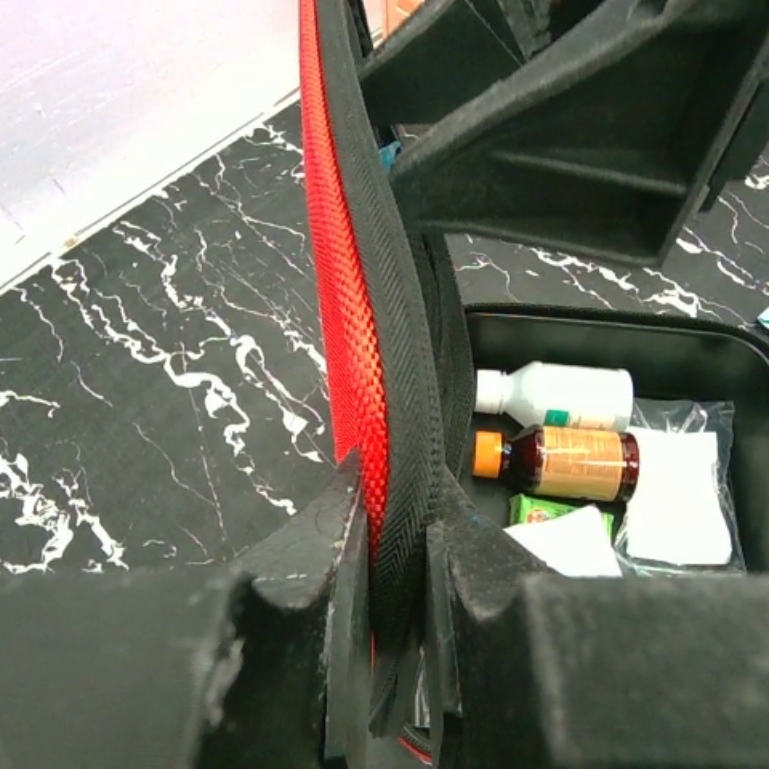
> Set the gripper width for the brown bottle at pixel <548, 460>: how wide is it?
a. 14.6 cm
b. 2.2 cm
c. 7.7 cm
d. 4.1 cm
d.
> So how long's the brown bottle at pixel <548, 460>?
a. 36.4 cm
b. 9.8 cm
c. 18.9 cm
b.
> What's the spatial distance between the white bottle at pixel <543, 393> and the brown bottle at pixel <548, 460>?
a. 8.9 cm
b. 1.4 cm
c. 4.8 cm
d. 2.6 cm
c.
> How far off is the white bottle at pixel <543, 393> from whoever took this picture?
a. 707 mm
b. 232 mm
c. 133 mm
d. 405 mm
d.
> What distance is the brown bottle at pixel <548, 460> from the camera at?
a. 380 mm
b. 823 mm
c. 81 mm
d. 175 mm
a.
